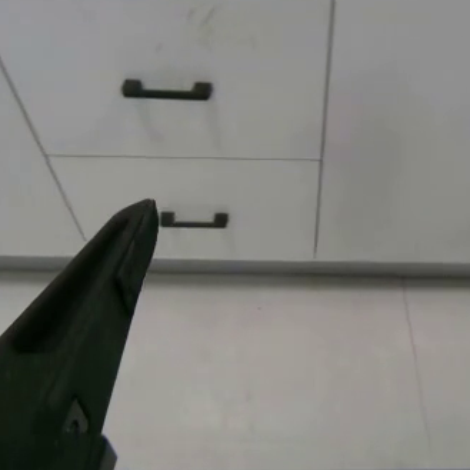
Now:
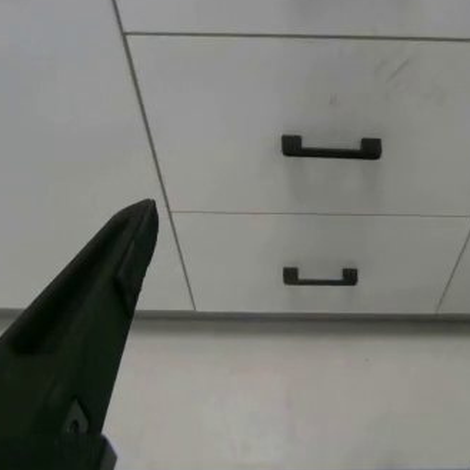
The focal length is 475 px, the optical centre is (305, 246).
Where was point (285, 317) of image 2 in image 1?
[189, 269]
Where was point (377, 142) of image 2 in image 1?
[209, 85]
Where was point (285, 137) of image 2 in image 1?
[127, 81]
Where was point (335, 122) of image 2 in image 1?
[166, 66]
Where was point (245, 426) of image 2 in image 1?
[136, 361]
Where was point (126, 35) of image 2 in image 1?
out of view
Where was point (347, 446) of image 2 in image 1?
[228, 379]
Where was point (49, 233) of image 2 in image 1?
out of view
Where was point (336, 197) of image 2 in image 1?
[188, 140]
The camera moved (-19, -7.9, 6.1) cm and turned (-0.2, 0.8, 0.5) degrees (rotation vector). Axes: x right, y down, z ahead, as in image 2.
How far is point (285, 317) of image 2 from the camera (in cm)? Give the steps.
In image 1: (189, 269)
Lens distortion: small
With the camera's turn undone = (189, 269) rotated by (0.2, -0.8, -0.5) degrees = (182, 268)
Shift in x = 182 - 285 = -103 px
Pixels from centre = 182 - 305 = -123 px
Depth = (focal length * move right - pixels from centre * move ahead) / shift = (475 * (-19) - (-123) * 6.1) / (-103) = (-9025 - (-750.3)) / (-103) = -8274.7 / (-103) = 80.3 cm
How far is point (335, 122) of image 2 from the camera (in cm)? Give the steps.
In image 1: (166, 66)
Lens distortion: small
With the camera's turn undone = (166, 66) rotated by (0.2, -0.8, -0.5) degrees = (157, 65)
Shift in x = 157 - 335 = -178 px
Pixels from centre = 157 - 305 = -148 px
Depth = (focal length * move right - pixels from centre * move ahead) / shift = (475 * (-19) - (-148) * 6.1) / (-178) = (-9025 - (-902.8)) / (-178) = -8122.2 / (-178) = 45.6 cm
